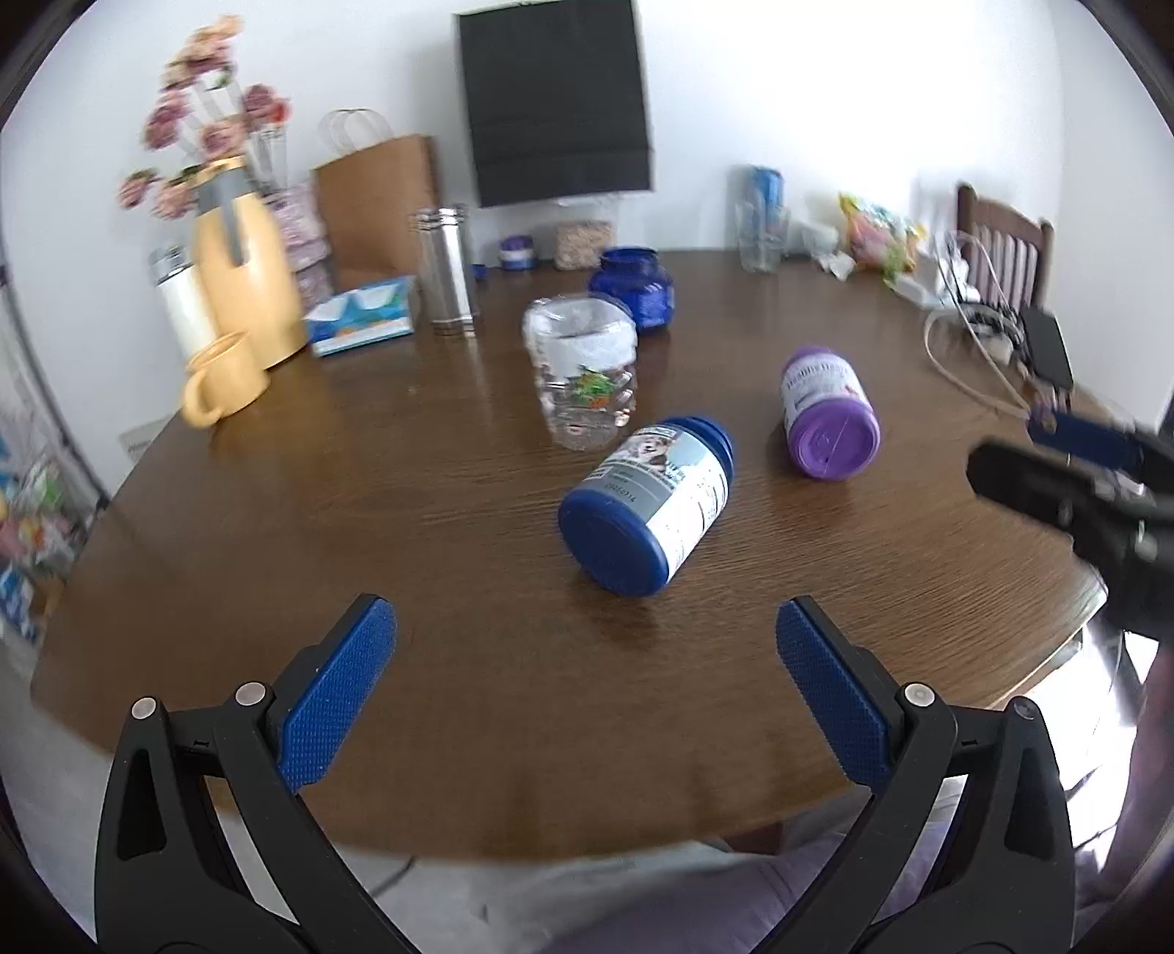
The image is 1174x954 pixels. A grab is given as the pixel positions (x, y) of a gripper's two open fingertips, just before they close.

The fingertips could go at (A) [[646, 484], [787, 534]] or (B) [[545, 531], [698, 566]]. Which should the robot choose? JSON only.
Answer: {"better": "B", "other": "finger_hits_object"}

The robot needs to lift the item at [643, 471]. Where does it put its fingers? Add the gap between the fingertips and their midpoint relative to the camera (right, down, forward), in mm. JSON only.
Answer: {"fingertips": [[549, 503], [702, 587]], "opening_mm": 89, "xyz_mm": [17, 36, 209]}

